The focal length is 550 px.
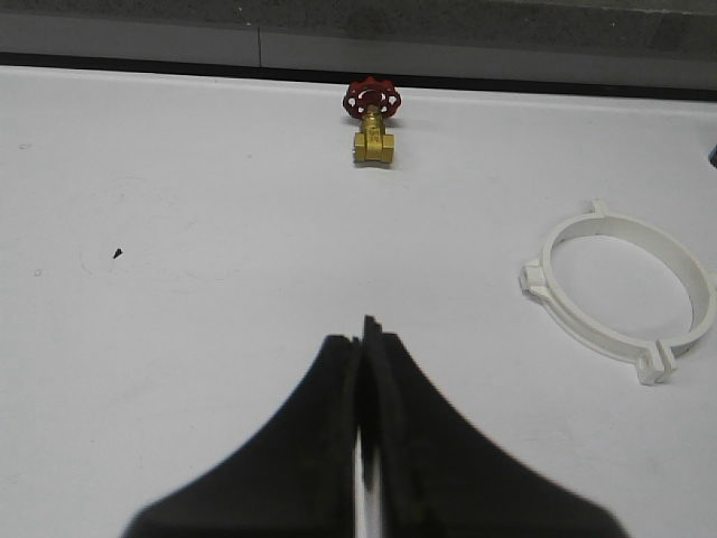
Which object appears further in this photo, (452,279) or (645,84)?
(645,84)

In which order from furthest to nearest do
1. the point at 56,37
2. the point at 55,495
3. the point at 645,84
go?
1. the point at 645,84
2. the point at 56,37
3. the point at 55,495

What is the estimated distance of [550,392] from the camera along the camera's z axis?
0.35 metres

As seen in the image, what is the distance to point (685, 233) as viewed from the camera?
455mm

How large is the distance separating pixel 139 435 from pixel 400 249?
8.49 inches

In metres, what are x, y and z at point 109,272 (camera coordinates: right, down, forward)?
(-0.174, 0.020, 0.385)

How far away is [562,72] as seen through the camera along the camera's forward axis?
56.0cm

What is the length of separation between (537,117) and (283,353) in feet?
1.16

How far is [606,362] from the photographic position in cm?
36.9

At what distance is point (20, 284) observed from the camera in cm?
37.3

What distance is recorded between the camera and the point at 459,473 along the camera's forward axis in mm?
69

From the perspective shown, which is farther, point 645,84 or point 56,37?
point 645,84

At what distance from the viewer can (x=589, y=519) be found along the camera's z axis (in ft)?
0.20

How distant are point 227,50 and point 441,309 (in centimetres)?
33.6

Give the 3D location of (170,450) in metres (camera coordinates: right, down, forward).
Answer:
(-0.106, 0.115, 0.310)

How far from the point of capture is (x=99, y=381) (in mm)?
333

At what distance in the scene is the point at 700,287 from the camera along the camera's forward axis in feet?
1.32

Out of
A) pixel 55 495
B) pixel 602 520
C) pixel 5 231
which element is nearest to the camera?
pixel 602 520

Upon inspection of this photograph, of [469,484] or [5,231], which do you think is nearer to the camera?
[469,484]

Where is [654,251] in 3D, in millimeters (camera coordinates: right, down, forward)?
(233, 6, 437)

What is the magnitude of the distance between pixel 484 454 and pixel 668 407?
0.34 m

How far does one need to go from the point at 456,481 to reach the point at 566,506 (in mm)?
12

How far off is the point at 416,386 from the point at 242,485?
1.59 inches
